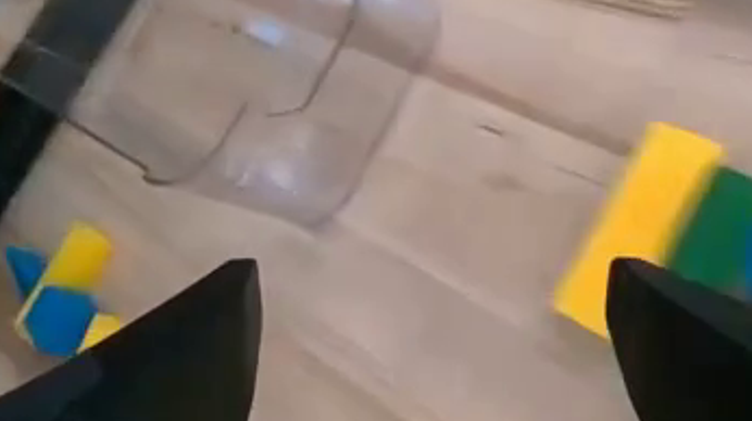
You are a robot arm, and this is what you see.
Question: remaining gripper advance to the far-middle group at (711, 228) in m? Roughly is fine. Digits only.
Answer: 0.15

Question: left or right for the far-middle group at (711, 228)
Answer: right

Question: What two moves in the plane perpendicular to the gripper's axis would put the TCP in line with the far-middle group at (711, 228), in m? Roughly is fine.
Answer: right 0.12 / down 0.06

